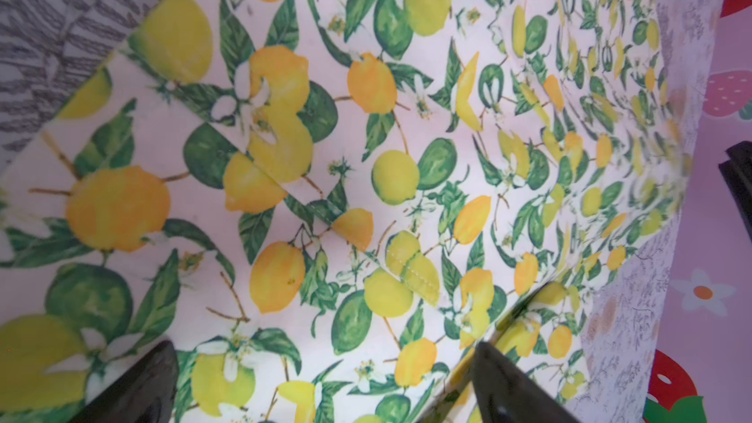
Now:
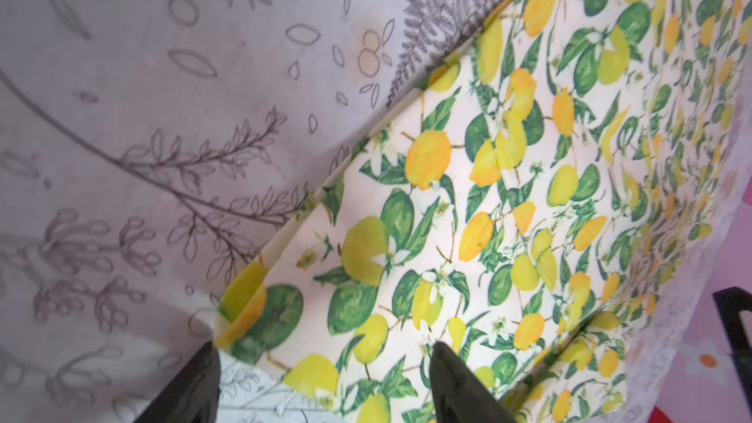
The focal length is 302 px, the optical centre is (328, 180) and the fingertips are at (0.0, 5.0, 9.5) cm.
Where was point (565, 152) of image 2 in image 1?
[384, 135]
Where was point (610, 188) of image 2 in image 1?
[476, 161]
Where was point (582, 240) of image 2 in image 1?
[466, 230]
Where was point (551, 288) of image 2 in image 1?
[434, 301]
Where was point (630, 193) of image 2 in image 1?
[513, 158]
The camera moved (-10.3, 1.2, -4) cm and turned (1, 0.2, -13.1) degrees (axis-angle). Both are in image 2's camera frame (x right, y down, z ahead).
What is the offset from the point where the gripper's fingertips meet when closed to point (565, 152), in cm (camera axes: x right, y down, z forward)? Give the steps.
Same point in image 1: (384, 135)
Lens distortion: small
With the camera's turn undone = (384, 135) rotated by (-1, -0.2, 13.1) degrees = (391, 154)
Parallax in x = 391 − 565 = -174 px
Pixels from centre = 391 − 328 = 63 px
Depth = (focal length × move right − pixels from centre × move ahead) / parallax = (302 × (-10.3) − 63 × (-4)) / (-174) = (-3110.6 − (-252)) / (-174) = -2858.6 / (-174) = 16.4 cm
Right of the camera ≈ 13.0 cm
Down from the camera ≈ -1.4 cm
Offset = (right, down, depth) − fingertips = (13.0, -1.4, 16.4) − (0.0, 5.0, 9.5) = (13.0, -6.4, 6.9) cm
Between the fingers? no
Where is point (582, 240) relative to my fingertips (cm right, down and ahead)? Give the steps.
Same point in image 1: (466, 230)
Lens distortion: small
With the camera's turn undone = (466, 230) rotated by (-1, -0.2, 13.1) degrees = (450, 265)
Parallax in x = 450 − 582 = -132 px
Pixels from centre = 450 − 328 = 122 px
Depth = (focal length × move right − pixels from centre × move ahead) / parallax = (302 × (-10.3) − 122 × (-4)) / (-132) = (-3110.6 − (-488)) / (-132) = -2622.6 / (-132) = 19.9 cm
Right of the camera ≈ 16.8 cm
Down from the camera ≈ 3.7 cm
Offset = (right, down, depth) − fingertips = (16.8, 3.7, 19.9) − (0.0, 5.0, 9.5) = (16.8, -1.3, 10.4) cm
Between the fingers? no
